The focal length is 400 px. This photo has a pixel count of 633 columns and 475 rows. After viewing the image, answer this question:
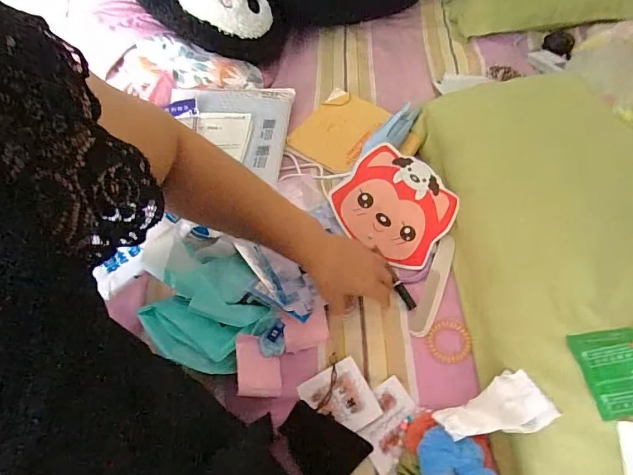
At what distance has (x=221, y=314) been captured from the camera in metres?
0.498

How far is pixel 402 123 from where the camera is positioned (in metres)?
0.662

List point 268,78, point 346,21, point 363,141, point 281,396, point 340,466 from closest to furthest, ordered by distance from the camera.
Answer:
point 340,466 → point 281,396 → point 363,141 → point 268,78 → point 346,21

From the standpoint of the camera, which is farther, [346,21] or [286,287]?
[346,21]

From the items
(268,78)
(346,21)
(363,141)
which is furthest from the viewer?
(346,21)

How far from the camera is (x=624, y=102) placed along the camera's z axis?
54.5 cm

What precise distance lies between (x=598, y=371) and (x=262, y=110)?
0.632 metres

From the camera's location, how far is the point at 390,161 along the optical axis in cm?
57.0

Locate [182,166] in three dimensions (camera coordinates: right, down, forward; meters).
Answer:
(-0.125, -0.067, 0.379)

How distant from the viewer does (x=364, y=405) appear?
0.469 meters

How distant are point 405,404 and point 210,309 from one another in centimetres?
26.0

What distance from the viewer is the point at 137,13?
2.502 feet

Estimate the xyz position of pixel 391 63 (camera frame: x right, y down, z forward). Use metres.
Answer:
(0.166, -0.387, 0.870)

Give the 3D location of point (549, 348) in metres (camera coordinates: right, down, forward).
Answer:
(0.259, 0.123, 0.434)

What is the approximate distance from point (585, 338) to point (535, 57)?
65.8 cm

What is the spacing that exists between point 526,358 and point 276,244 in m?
0.311

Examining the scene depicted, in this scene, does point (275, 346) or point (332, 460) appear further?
point (275, 346)

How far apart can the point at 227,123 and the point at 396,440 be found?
0.563m

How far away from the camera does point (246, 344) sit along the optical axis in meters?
0.490

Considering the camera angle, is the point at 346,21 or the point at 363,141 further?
the point at 346,21

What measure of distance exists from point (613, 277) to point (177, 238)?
0.526m

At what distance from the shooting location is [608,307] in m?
0.438

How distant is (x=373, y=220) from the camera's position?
1.842ft
